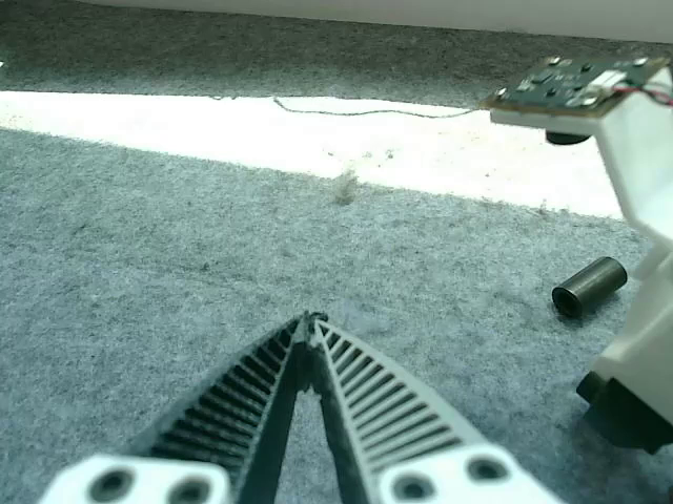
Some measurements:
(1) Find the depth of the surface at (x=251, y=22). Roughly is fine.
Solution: 45 cm
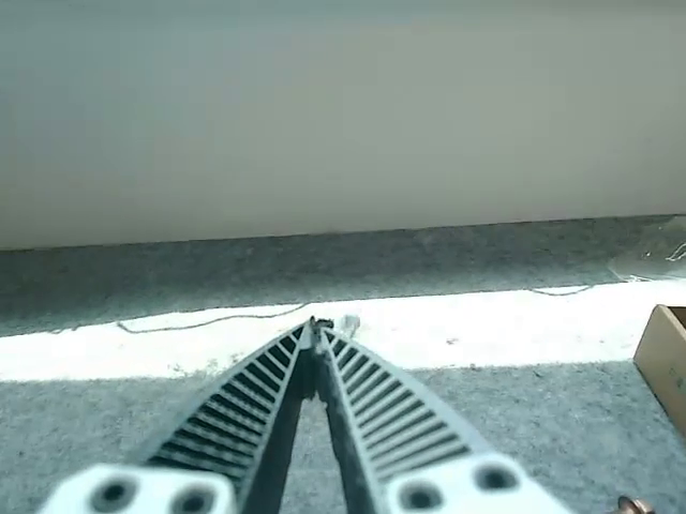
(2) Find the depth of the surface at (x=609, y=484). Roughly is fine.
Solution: 26 cm
